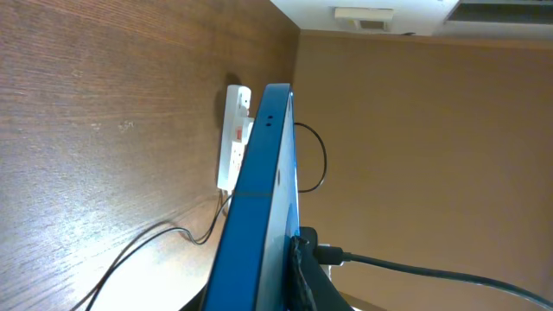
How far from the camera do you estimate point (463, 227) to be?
0.754m

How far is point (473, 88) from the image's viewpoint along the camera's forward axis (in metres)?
0.716

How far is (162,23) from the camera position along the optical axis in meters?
0.351

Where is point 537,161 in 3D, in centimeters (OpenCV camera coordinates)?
(63.6, 1.4, 67.7)

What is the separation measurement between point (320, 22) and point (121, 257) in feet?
2.345

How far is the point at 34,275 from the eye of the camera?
10.40 inches

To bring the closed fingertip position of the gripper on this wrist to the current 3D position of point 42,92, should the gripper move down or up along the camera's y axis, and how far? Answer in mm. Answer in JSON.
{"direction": "up", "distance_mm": 90}

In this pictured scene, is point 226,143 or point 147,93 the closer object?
point 147,93

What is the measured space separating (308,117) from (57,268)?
737mm

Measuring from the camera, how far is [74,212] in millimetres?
290

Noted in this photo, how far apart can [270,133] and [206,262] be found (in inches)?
22.27

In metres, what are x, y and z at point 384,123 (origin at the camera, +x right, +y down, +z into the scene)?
(0.309, -0.094, 0.810)

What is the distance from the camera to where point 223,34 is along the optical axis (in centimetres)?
48.4

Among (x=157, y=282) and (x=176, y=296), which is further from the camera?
(x=176, y=296)

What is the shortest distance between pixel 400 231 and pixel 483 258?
21.3 centimetres

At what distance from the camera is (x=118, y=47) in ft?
0.989

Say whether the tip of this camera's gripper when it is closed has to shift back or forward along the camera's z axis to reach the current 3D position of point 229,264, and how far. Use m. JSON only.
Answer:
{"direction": "back", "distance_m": 0.035}

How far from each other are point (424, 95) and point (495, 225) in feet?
1.266

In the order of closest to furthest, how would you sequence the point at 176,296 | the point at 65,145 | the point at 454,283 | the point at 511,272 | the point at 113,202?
the point at 65,145 < the point at 113,202 < the point at 176,296 < the point at 511,272 < the point at 454,283

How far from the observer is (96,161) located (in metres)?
0.303

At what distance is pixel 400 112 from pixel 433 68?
139 mm

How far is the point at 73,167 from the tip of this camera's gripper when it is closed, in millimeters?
276

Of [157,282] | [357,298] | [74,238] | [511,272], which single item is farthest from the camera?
[357,298]

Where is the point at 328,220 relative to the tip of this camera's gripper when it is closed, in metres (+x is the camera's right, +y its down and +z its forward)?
(0.168, 0.174, 0.812)

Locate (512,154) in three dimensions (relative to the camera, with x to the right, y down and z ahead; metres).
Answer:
(0.590, -0.005, 0.695)

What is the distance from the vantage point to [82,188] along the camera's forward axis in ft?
0.962

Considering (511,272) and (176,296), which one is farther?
(511,272)
